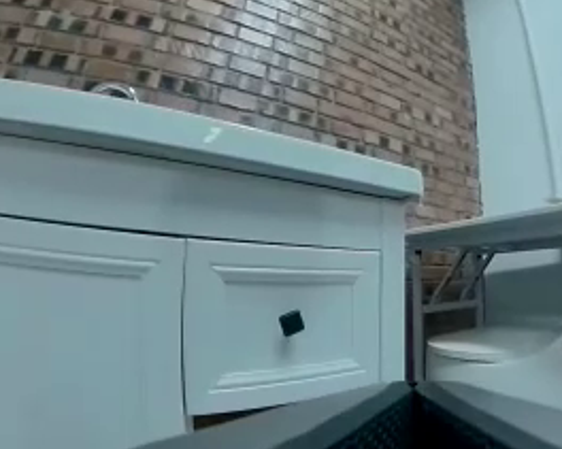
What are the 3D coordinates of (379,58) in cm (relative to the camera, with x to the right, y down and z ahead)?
(35.1, -65.4, 112.4)

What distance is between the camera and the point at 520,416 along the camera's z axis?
64 mm

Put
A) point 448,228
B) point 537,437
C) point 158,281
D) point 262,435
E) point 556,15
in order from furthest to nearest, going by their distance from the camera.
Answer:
1. point 556,15
2. point 448,228
3. point 158,281
4. point 262,435
5. point 537,437

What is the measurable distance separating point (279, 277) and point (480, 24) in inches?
66.42

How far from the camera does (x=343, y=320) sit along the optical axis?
473mm

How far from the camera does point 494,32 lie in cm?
118.0

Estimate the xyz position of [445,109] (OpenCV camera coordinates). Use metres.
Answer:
(0.686, -0.509, 1.209)

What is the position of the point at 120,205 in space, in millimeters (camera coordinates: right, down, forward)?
(-198, -22, 405)

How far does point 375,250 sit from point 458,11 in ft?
5.35

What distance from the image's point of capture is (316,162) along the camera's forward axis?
454 mm

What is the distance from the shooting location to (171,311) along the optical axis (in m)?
0.41

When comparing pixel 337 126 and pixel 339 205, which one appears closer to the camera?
pixel 339 205

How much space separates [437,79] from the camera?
1.21 meters

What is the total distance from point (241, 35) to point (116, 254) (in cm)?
84.8

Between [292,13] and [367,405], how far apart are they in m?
1.23

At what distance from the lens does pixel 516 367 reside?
55.8cm

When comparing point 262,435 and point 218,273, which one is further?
point 218,273

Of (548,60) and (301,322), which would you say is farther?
(548,60)

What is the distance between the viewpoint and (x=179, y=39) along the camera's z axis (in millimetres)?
911

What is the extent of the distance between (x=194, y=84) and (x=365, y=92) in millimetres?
578

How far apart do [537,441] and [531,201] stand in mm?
1337

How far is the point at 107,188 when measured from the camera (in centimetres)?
40.3

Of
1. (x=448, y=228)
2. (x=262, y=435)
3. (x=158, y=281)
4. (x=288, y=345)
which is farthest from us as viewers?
(x=448, y=228)
